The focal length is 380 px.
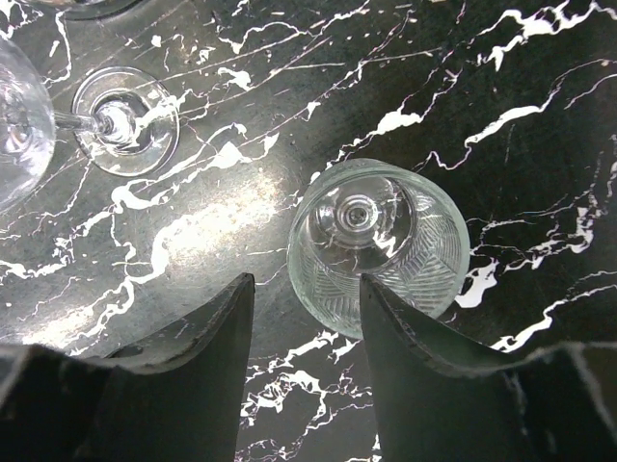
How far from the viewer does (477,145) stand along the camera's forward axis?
0.785ft

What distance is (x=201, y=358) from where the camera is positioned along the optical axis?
0.250 feet

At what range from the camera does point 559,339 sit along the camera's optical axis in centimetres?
27.1

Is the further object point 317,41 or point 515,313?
point 515,313

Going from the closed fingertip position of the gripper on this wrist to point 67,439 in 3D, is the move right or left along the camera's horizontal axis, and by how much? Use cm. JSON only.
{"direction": "left", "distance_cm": 2.5}

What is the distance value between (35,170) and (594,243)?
31.1cm

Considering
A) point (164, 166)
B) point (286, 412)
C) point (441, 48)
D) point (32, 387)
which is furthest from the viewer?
point (286, 412)

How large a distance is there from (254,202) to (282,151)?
39 mm

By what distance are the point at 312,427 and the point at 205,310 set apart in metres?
0.233

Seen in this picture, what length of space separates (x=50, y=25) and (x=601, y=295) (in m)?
0.402

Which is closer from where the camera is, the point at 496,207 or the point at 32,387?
the point at 32,387

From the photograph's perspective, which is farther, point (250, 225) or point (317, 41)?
point (250, 225)

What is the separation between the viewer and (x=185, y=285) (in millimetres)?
268

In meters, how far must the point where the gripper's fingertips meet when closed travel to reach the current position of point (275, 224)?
0.112

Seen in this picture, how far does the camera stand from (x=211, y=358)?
84mm

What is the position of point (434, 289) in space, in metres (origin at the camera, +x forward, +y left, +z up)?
(0.148, -0.048, -0.021)

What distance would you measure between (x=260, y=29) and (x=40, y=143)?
0.154 metres

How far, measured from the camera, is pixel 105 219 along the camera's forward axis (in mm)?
258

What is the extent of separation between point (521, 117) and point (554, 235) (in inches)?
3.25

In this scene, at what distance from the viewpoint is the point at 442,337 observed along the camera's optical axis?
84mm

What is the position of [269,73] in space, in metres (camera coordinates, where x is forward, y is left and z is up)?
(0.232, 0.026, 0.100)

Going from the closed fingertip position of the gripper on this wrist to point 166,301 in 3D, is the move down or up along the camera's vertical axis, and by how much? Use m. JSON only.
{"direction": "down", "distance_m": 0.029}

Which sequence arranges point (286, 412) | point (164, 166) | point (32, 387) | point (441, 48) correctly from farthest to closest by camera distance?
point (286, 412), point (164, 166), point (441, 48), point (32, 387)

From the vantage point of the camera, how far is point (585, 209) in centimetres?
24.7

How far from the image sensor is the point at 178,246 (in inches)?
10.29

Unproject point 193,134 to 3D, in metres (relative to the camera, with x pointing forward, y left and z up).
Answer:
(0.242, 0.077, 0.065)

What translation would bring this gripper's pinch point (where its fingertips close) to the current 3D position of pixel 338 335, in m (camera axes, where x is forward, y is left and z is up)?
(0.126, -0.021, -0.054)
